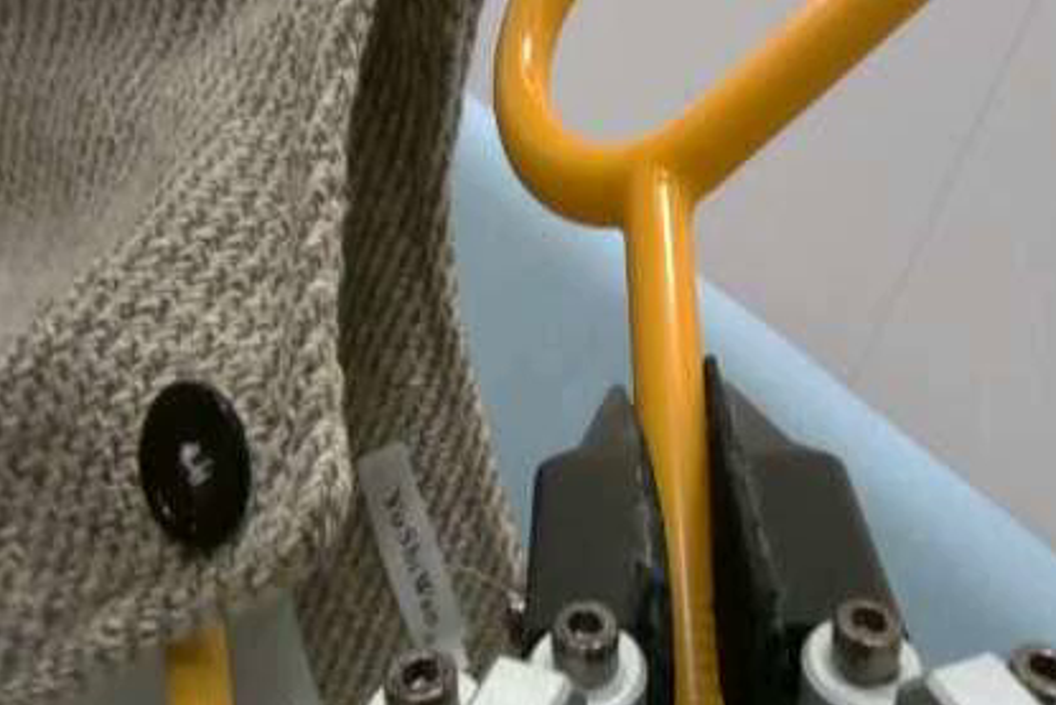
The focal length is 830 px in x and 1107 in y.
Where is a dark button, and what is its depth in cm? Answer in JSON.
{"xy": [192, 439], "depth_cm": 13.6}
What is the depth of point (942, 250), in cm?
59.5
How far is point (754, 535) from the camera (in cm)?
10.0
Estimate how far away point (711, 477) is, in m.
0.12
